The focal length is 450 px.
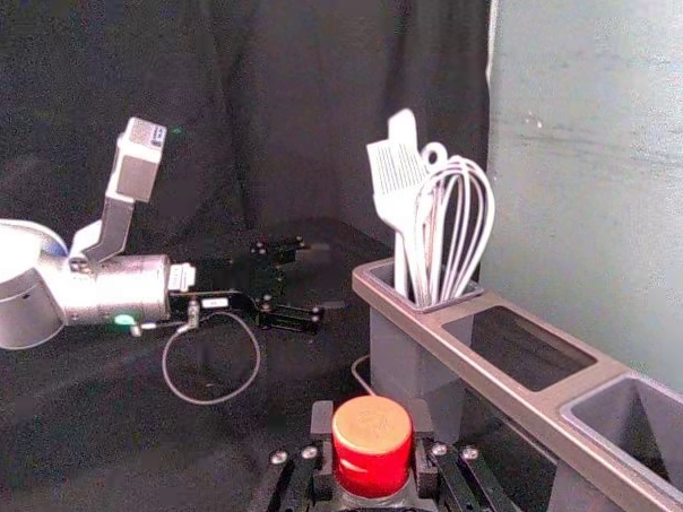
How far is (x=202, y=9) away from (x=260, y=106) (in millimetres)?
175

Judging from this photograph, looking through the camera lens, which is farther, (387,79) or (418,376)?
(387,79)

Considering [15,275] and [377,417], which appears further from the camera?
[15,275]

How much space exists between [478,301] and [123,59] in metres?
0.64

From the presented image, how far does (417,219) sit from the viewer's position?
270 mm

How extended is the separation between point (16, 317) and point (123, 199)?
0.14 meters

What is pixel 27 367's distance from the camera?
0.47 metres

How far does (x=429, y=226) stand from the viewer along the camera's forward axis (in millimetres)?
275

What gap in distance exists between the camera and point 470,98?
0.83 m

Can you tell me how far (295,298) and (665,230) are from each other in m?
0.55

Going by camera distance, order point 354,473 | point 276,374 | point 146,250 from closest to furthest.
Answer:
point 354,473 < point 276,374 < point 146,250

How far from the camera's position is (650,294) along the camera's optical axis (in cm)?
68.5

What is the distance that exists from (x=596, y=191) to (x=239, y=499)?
68.8 cm

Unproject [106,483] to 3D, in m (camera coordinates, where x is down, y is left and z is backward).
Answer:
(0.174, 0.180, -0.338)

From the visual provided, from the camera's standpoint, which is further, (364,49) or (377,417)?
(364,49)

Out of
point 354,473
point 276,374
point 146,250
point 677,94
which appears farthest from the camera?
point 146,250

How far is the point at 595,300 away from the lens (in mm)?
767

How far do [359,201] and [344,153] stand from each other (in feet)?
0.34

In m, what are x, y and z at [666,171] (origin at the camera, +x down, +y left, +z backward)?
(-0.120, -0.460, -0.625)

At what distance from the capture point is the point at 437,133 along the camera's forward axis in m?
0.87

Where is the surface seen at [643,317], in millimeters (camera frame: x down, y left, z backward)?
(97, -479, -702)

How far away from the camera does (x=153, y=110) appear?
689mm

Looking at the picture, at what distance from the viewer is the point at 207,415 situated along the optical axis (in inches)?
15.78
